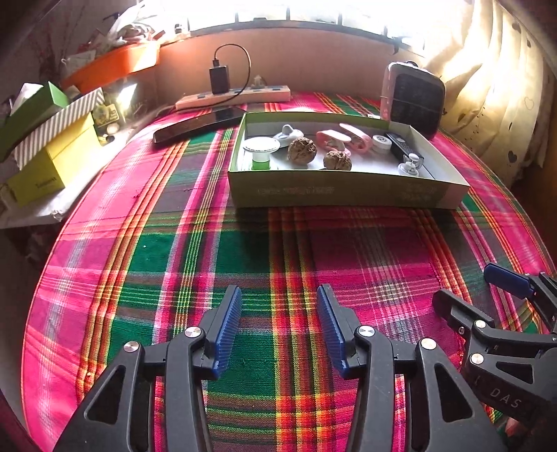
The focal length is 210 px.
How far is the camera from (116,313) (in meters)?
0.114

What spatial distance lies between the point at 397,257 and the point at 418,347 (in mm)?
96

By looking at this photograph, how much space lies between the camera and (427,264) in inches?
5.52

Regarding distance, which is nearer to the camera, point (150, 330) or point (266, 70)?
point (150, 330)

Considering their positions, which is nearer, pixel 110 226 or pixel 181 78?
pixel 110 226

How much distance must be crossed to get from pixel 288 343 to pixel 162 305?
0.084 metres

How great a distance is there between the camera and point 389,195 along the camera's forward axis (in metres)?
0.168

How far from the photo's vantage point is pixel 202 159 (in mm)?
234

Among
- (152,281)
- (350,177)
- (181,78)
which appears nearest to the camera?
(152,281)

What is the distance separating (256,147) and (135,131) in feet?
1.270

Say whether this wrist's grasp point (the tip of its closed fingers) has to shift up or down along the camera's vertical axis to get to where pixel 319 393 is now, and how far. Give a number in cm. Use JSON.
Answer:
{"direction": "down", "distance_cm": 4.8}

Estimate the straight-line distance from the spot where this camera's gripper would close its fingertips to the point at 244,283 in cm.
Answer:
2.3

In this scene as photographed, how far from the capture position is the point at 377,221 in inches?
6.61

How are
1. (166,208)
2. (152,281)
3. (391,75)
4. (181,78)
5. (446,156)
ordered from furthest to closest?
(181,78)
(446,156)
(391,75)
(166,208)
(152,281)

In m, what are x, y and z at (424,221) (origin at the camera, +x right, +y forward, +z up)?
(0.139, 0.169, 0.014)

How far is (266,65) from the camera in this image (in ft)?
1.469

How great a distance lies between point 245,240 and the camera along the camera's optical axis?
0.156 meters

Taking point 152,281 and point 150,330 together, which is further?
point 152,281

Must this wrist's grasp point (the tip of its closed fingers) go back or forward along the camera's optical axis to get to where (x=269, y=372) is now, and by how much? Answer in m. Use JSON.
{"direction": "back", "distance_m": 0.032}

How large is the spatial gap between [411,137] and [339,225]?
21.7 cm

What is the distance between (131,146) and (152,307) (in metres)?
0.317

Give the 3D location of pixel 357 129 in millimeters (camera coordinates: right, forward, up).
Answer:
(100, 235, 136)

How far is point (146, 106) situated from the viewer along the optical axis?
1.402 feet

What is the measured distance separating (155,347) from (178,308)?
55 millimetres

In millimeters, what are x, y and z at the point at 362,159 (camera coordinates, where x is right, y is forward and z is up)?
(100, 230, 92)

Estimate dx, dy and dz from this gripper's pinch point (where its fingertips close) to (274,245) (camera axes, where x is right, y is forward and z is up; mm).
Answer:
(-3, 22, 28)

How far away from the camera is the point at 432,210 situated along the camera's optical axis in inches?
7.03
